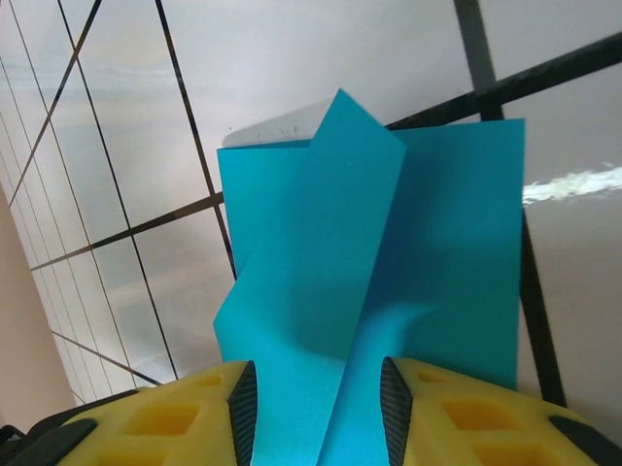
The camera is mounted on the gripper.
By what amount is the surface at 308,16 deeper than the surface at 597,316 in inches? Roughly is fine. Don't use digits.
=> one inch
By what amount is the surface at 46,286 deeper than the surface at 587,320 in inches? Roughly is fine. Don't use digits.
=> eighteen inches
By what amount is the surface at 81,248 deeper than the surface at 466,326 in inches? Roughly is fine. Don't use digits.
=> nine inches
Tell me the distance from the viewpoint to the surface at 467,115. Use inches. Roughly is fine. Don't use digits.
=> three inches
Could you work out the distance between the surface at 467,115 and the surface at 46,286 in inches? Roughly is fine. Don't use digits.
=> twenty-four inches
